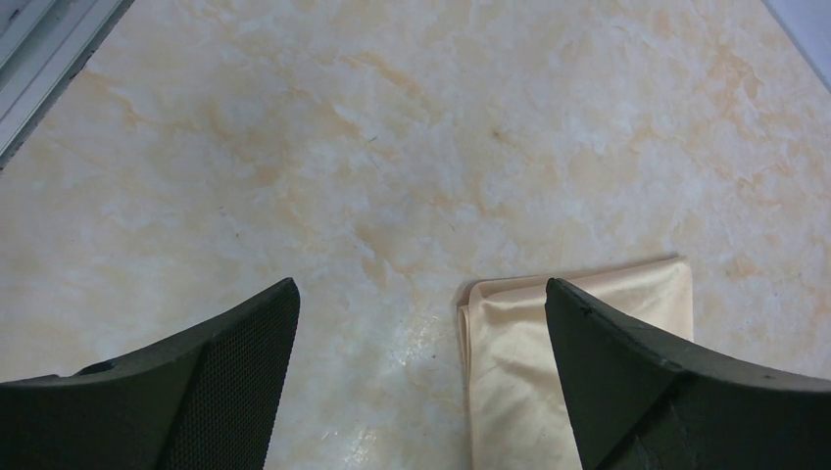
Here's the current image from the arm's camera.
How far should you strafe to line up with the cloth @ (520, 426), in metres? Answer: right 0.083 m
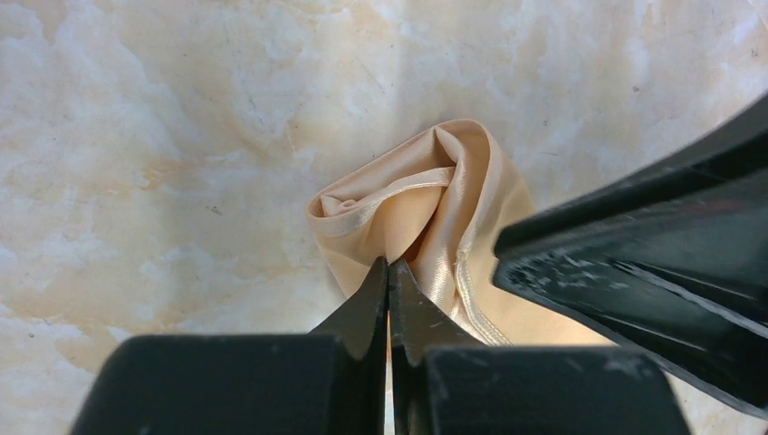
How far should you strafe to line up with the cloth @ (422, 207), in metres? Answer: right 0.012 m
